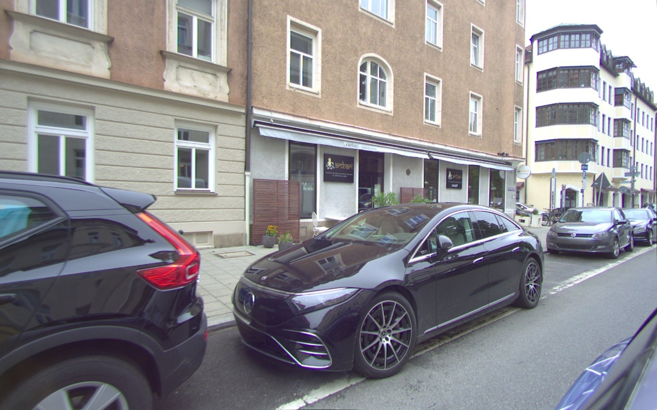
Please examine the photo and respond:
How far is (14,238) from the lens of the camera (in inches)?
61.7

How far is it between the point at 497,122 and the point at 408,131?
25.8 feet

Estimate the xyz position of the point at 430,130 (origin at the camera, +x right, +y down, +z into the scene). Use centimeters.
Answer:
(472, -304, 1511)

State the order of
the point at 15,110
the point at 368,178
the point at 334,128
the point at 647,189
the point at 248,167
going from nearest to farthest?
the point at 15,110 < the point at 248,167 < the point at 334,128 < the point at 368,178 < the point at 647,189

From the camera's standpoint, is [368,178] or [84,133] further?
[368,178]

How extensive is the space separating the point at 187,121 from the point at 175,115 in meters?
0.37

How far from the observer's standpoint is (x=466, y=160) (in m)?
16.4

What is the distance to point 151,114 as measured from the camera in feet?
26.6

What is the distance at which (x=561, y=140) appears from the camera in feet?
102

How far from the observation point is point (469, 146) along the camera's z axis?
17113 mm

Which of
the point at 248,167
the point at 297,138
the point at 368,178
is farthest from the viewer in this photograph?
the point at 368,178

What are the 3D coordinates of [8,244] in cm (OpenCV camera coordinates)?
(-148, 20, 159)

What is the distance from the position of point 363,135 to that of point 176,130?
633cm

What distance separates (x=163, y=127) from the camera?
8.27 m

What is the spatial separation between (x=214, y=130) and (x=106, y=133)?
8.34ft

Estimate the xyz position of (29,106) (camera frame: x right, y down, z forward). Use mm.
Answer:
(-5934, -1848, 6845)

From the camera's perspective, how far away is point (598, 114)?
31.5 meters

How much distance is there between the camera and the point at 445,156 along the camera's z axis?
15.2 m

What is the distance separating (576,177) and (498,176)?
16.5 m

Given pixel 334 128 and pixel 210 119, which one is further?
pixel 334 128

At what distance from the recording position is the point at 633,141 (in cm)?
4091

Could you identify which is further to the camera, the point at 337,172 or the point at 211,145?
the point at 337,172

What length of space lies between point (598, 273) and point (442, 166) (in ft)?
29.7
